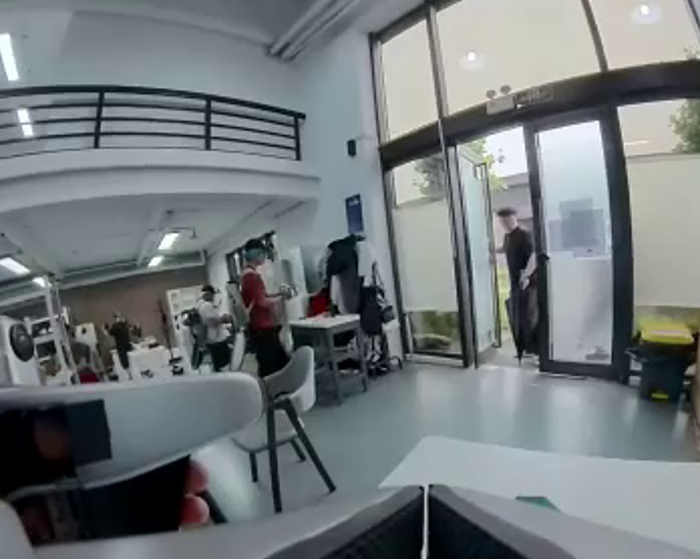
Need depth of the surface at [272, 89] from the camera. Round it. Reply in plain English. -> From the lens, the surface at [272, 89] is about 14 ft away.
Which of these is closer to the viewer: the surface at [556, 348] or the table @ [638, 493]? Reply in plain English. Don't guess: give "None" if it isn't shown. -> In this photo, of the surface at [556, 348] and the table @ [638, 493], the one closer to the camera is the table @ [638, 493].
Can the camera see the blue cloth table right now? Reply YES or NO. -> NO
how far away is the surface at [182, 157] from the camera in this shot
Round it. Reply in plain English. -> The camera sees the surface at [182, 157] at a depth of 11 ft.
